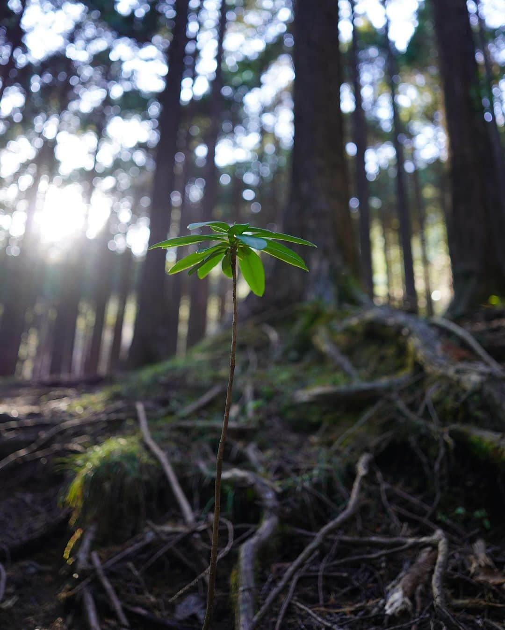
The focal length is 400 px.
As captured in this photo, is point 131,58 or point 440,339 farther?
point 131,58

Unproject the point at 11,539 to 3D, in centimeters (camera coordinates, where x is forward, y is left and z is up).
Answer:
(235, 140, -131)

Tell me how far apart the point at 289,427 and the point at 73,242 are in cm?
2159

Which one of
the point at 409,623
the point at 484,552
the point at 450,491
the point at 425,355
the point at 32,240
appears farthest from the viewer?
the point at 32,240

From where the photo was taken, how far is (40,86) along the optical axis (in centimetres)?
1308

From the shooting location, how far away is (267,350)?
4.48m

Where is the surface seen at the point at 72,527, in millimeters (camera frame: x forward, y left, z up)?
(2377, 1059, -1253)

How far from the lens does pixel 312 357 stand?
4.08 meters

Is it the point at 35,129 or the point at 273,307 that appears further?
the point at 35,129

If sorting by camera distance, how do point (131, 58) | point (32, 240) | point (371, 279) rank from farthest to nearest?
1. point (32, 240)
2. point (131, 58)
3. point (371, 279)

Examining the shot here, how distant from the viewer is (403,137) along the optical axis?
14148mm

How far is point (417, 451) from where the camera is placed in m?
2.46

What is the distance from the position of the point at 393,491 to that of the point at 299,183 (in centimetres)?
420

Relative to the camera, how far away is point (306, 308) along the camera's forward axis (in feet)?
14.9

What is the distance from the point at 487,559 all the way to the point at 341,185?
4641 millimetres

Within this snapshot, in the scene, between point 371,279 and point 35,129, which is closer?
point 371,279

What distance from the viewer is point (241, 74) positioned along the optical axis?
1396cm

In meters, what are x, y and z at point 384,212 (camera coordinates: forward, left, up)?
(19.27, -6.28, 4.89)

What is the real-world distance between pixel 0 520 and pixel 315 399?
226 centimetres

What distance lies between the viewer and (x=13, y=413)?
381cm

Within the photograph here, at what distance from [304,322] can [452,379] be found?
1988 millimetres

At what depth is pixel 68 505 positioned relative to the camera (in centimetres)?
256

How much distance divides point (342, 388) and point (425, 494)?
92cm
